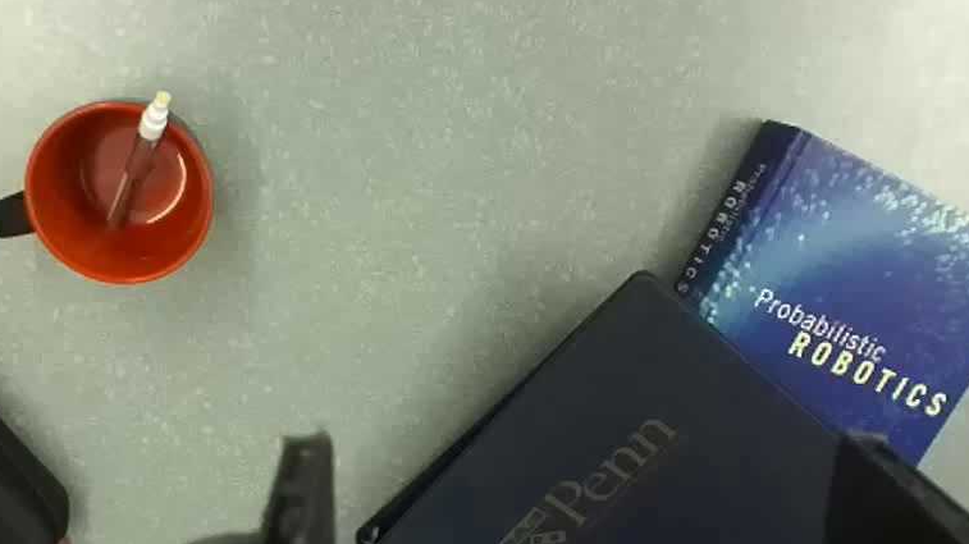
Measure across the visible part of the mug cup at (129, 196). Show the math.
Actual size ≈ 9.4 cm
Endpoints: (32, 152), (207, 231)
Size in pixels = √((207 − 32)² + (231 − 152)²) = 192 px
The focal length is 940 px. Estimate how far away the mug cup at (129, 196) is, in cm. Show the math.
Distance = focal length × actual size / size in pixels = 940 × 9.4 / 192 = 46.0 cm
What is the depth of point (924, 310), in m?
0.581
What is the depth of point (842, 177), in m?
0.550
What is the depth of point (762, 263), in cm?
56.1
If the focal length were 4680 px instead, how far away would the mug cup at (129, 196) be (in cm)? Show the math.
Distance = focal length × actual size / size in pixels = 4680 × 9.4 / 192 = 229.1 cm
